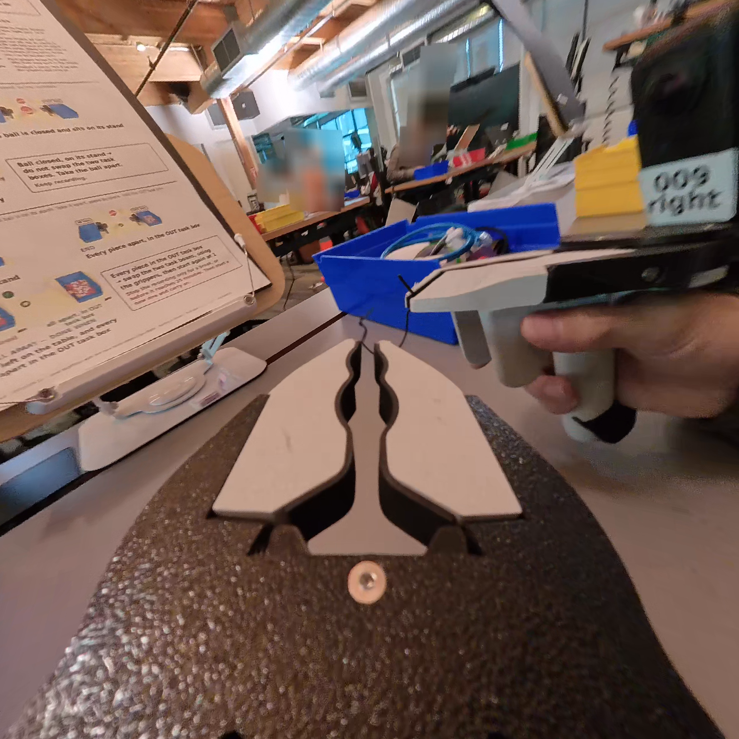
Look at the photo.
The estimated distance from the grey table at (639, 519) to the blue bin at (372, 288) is 349 millimeters.
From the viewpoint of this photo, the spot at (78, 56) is 342 millimeters away.
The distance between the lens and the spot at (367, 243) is 559 millimeters.
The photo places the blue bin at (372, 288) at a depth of 422 millimeters.
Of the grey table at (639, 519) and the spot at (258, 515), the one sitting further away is the grey table at (639, 519).
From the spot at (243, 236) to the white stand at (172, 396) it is 227 millimeters.
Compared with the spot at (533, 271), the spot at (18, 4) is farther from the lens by 207 millimeters.
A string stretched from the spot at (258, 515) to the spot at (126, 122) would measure 483 millimeters.
